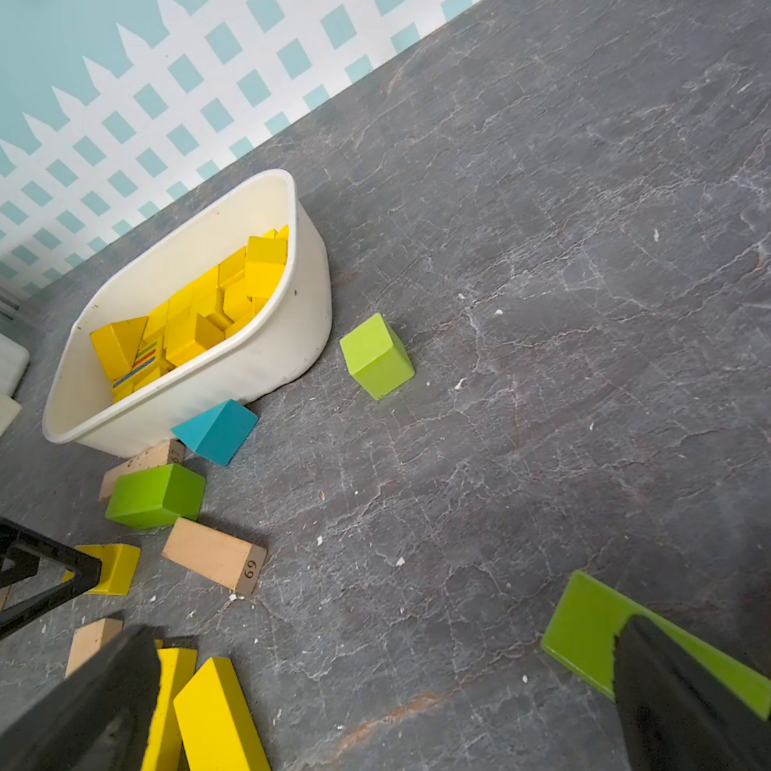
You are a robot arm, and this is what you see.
In a horizontally flipped copy of this image, which side of the green block at x=379, y=366 would the small block at x=201, y=549 be on, right or left?
a: right
b: left

a

Suppose the small block at x=201, y=549 was accidentally set down in the green block at x=379, y=366's spot. To return it, should it go left or right in this view?
a: right
b: left

b

